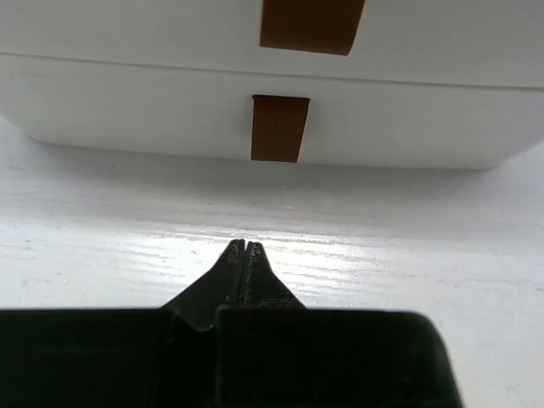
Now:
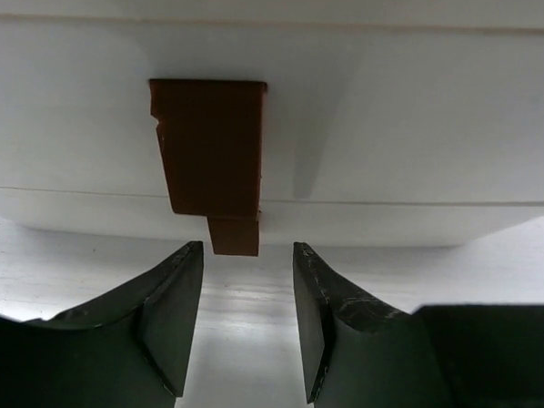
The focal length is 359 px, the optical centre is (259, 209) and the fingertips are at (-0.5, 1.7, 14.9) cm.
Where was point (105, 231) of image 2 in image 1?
[126, 144]
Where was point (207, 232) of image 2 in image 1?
[249, 137]
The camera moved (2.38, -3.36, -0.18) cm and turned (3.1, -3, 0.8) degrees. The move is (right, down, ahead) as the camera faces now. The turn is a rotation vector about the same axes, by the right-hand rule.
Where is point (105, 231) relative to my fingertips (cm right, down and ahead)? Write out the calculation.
Match in image 1: (126, 144)
Lens distortion: small
Without the rotation = (126, 144) rotated by (-3.1, 3, -0.8) degrees = (147, 167)
Disparity in y = 167 − 231 = -64 px
Pixels from centre = 167 − 209 = -42 px
Depth = (focal length × move down − pixels from centre × move ahead) ÷ disparity = (359 × (-3.36) − (-42) × (-0.18)) ÷ (-64) = (-1206.24 − 7.56) ÷ (-64) = -1213.8 ÷ (-64) = 19.0 cm
Right of the camera = (x − centre x) × depth ÷ focal length = (105 − 259) × 19.0 ÷ 359 = -8.2 cm
Down from the camera = (y − centre y) × depth ÷ focal length = (231 − 209) × 19.0 ÷ 359 = 1.2 cm
From the fingertips = (right, down, depth) − fingertips = (-8.2, 1.2, 19.0) − (-0.5, 1.7, 14.9) = (-7.7, -0.5, 4.1) cm
Is that point where the fingertips would close? no
